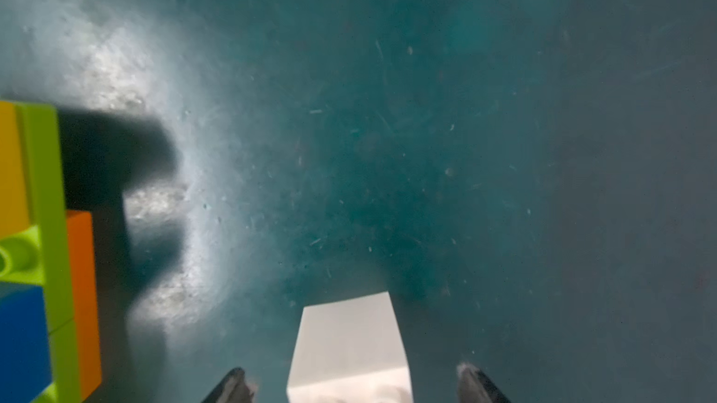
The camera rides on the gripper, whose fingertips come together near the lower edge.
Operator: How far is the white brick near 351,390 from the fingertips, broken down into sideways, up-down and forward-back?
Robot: left 0.2 cm; up 1.3 cm; back 0.9 cm
